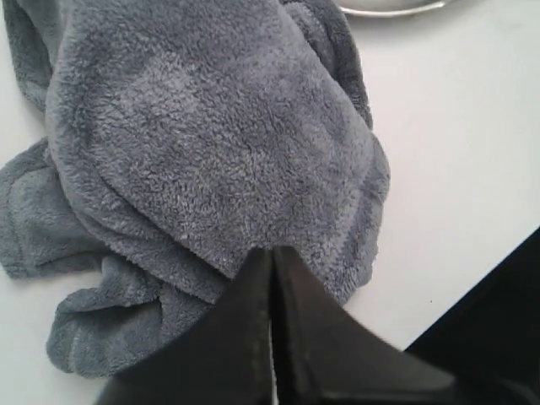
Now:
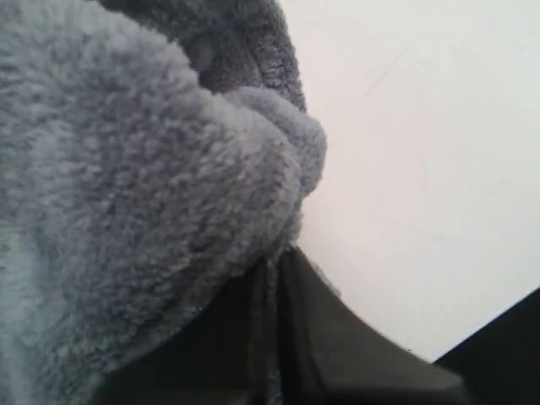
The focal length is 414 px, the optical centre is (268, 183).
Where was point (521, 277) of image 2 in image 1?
[493, 246]
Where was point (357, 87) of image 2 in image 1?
[398, 123]
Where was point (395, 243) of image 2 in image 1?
[418, 221]
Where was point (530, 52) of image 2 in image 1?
[489, 110]
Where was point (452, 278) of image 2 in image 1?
[453, 246]
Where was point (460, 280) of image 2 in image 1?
[457, 248]
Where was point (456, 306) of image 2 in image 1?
[456, 267]
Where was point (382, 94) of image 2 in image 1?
[412, 127]
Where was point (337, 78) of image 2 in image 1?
[387, 117]
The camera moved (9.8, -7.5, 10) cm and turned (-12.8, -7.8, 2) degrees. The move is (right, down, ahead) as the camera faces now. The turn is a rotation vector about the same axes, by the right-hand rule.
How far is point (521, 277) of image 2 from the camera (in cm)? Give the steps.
Match in image 1: (493, 246)
Lens distortion: small
With the camera's turn undone = (493, 246) rotated by (12.8, 7.8, -2) degrees = (571, 145)
Shift in y = 145 - 277 = -132 px
Pixels from centre = 145 - 183 = -38 px
Depth = (focal length * move down - pixels from centre * move ahead) / shift = (414 * (-7.5) - (-38) * 10) / (-132) = (-3105 - (-380)) / (-132) = -2725 / (-132) = 20.6 cm
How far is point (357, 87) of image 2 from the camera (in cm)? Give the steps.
Match in image 1: (398, 123)
Lens distortion: small
With the camera's turn undone = (398, 123) rotated by (12.8, 7.8, -2) degrees = (470, 11)
Shift in x = 470 - 357 = 113 px
Pixels from centre = 470 - 268 = 202 px
Depth = (focal length * move right - pixels from centre * move ahead) / shift = (414 * 9.8 - 202 * 10) / 113 = (4057.2 - 2020) / 113 = 2037.2 / 113 = 18.0 cm
